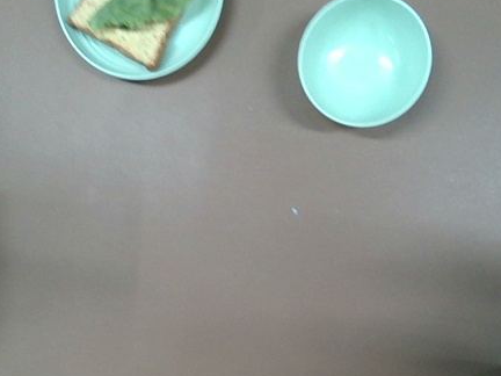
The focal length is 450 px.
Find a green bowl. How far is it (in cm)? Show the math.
Pixel: (364, 48)
Edges: (298, 59), (431, 59)
Size in pixels = 431 - 298 = 133 px
Real size: about 13.5 cm
Depth = focal length * real size / size in pixels = 450 * 13.5 / 133 = 45.7 cm
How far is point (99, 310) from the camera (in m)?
0.584
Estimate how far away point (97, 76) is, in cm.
54.6
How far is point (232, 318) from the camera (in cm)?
56.6
